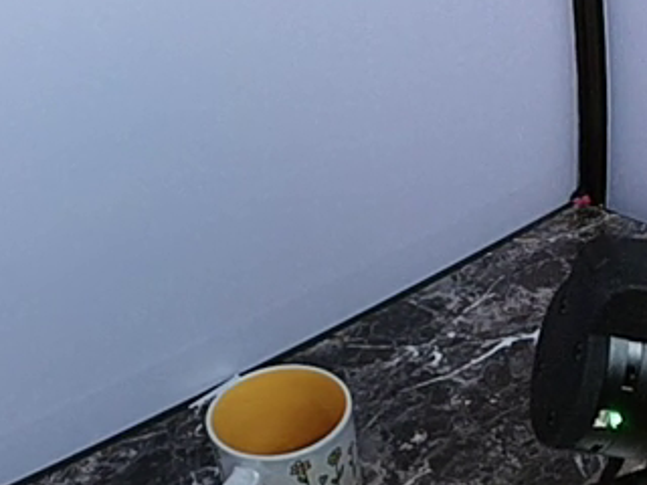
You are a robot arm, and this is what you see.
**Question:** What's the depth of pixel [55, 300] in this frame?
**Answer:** 21.0 inches

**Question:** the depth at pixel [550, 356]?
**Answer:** 9.2 inches

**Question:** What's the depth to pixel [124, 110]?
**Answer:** 20.8 inches

